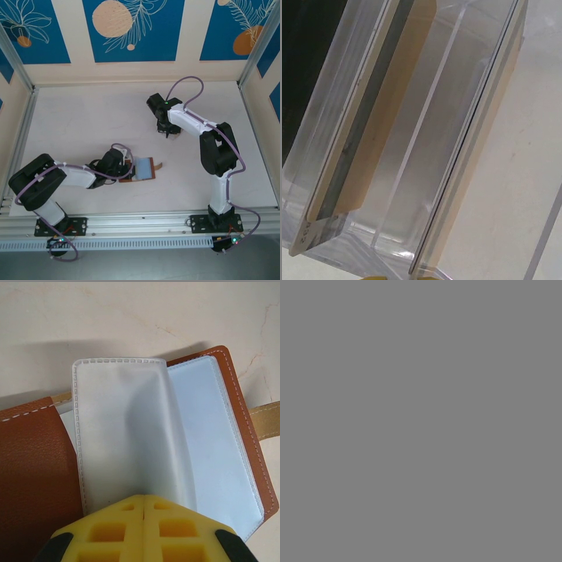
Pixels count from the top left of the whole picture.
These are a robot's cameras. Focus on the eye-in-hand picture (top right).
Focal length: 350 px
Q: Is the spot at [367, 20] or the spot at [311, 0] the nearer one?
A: It's the spot at [311, 0].
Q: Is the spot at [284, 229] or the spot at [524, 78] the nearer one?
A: It's the spot at [284, 229].
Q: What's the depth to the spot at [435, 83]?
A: Estimated at 16.3 centimeters.
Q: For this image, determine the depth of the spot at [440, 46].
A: Its depth is about 16.3 centimeters.
